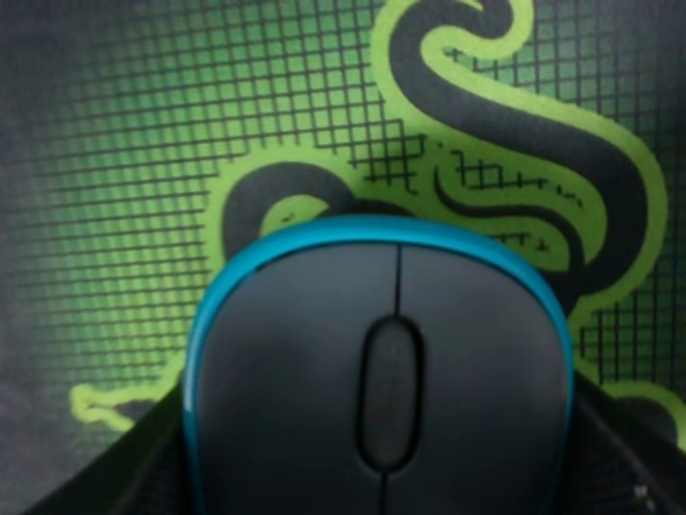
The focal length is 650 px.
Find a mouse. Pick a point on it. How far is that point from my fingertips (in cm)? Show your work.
Where the fingertips would meet: at (366, 420), depth ≈ 12.4 cm
Mouse: at (379, 367), depth ≈ 8.5 cm
Forward = object depth − fingertip depth = 8.5 − 12.4 = -3.9 cm
Right of the fingertips ≈ 0.1 cm
Down from the fingertips ≈ -1.6 cm
Straight-line distance = √(forward² + right² + down²) = √((-3.9)² + 0.1² + (-1.6)²) = 4.2 cm
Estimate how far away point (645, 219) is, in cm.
12.8
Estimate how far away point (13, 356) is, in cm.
15.9
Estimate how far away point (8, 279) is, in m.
0.153
